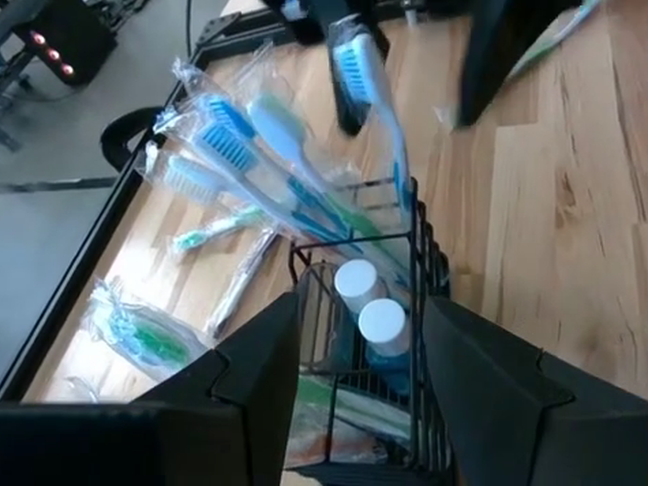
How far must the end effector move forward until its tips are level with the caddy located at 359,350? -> 9.7 centimetres
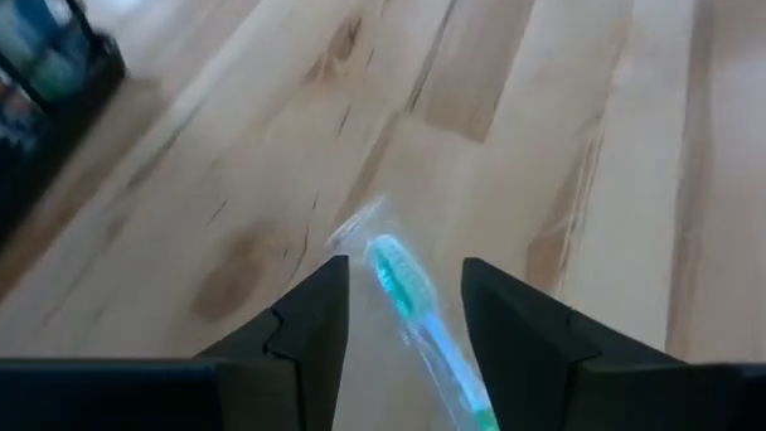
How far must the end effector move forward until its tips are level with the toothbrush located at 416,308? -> 2.6 centimetres
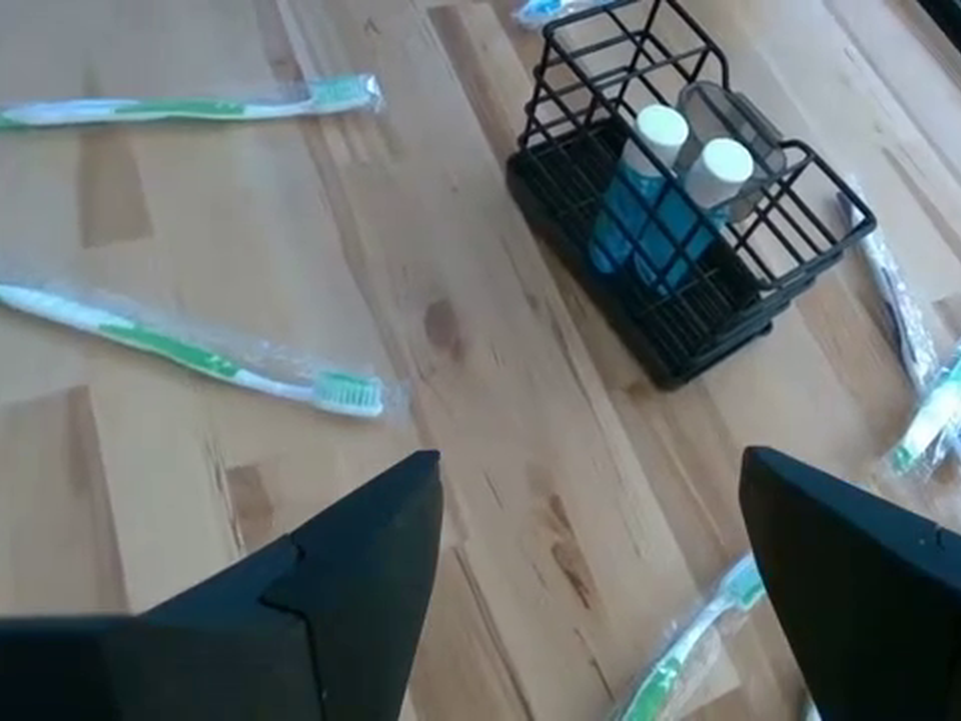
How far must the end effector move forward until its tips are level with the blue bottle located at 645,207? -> 19.0 centimetres
